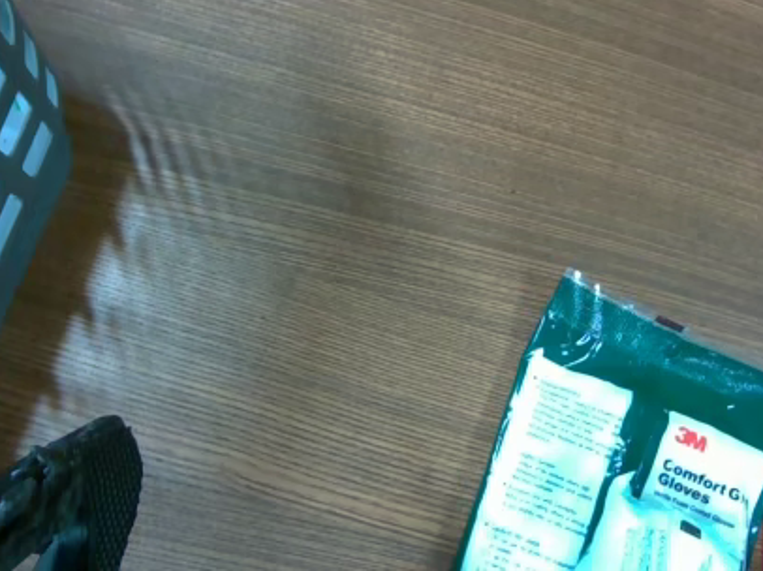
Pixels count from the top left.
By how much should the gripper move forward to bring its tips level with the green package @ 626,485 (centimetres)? approximately 13.1 cm
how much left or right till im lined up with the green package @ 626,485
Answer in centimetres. right by 7.8 cm
